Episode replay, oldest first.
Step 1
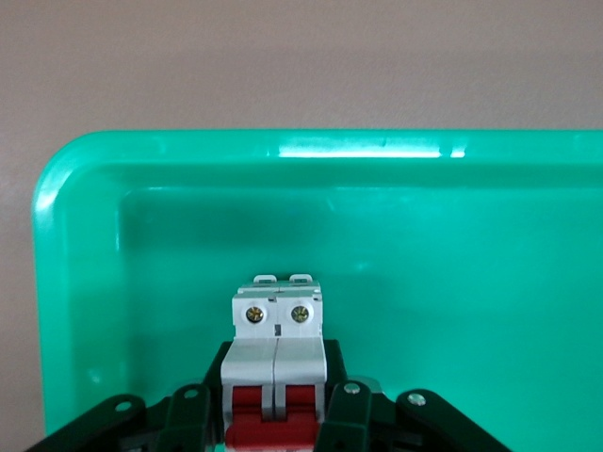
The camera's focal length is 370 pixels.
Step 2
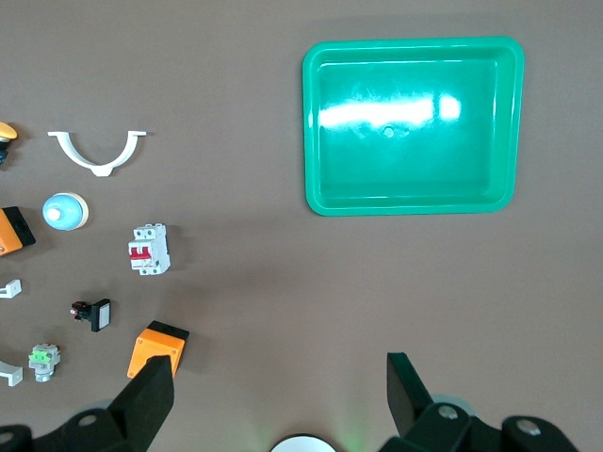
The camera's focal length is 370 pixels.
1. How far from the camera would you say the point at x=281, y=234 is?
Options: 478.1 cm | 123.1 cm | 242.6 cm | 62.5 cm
62.5 cm
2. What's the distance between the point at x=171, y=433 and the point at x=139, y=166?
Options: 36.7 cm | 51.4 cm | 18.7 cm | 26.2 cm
51.4 cm
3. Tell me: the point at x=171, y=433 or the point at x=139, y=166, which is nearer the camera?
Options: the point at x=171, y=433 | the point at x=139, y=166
the point at x=139, y=166
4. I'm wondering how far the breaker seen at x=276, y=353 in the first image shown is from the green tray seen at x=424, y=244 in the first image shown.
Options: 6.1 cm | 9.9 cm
9.9 cm
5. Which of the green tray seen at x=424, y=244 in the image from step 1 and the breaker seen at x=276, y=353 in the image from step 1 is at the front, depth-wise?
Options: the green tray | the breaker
the breaker
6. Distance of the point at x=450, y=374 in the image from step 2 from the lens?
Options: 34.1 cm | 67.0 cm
67.0 cm
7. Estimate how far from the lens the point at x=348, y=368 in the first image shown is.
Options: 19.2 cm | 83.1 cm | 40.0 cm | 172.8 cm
19.2 cm
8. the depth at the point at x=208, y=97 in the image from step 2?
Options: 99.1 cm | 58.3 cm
58.3 cm
